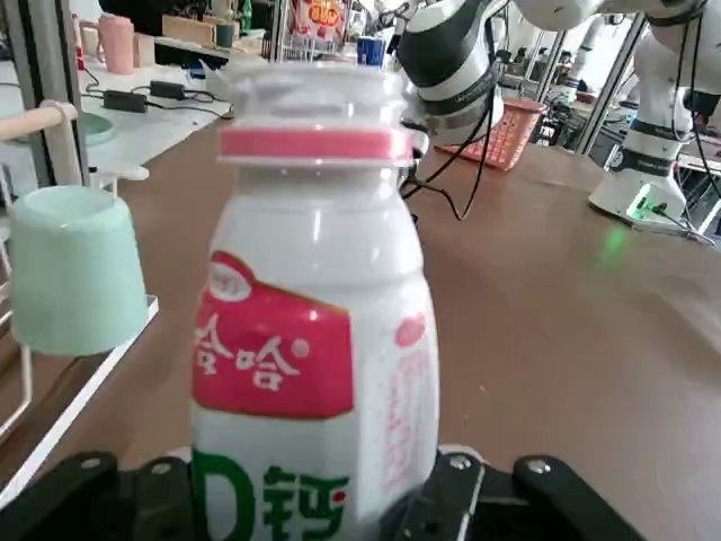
**Seen from the camera, which is farther off, the pink basket located at (512, 134) or the cup located at (79, 298)?**
the pink basket

**From this vantage point, how far off is the bottle located at (317, 349), in cm? Roughly is fine.**
8 cm

**how long is the cup located at (79, 298) actually, not in the image
Answer in cm. Roughly is fine.**
10 cm

**What's the straight distance from the bottle located at (317, 349) over to the pink basket located at (512, 134), in cm? Roughly is fine.**
120 cm

